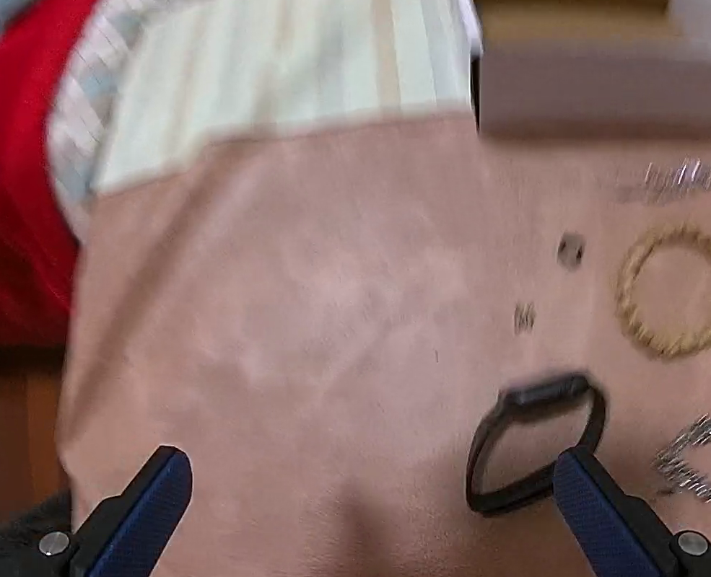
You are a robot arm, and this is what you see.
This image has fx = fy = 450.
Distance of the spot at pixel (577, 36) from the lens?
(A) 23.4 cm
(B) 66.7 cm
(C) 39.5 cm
A
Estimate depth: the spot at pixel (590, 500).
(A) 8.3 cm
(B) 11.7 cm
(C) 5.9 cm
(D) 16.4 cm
A
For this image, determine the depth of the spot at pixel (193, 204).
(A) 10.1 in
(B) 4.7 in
A
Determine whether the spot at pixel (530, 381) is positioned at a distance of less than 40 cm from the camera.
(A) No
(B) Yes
B
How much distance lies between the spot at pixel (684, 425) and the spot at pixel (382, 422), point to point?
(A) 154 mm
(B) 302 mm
A
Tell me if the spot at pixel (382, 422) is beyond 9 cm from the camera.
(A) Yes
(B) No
A
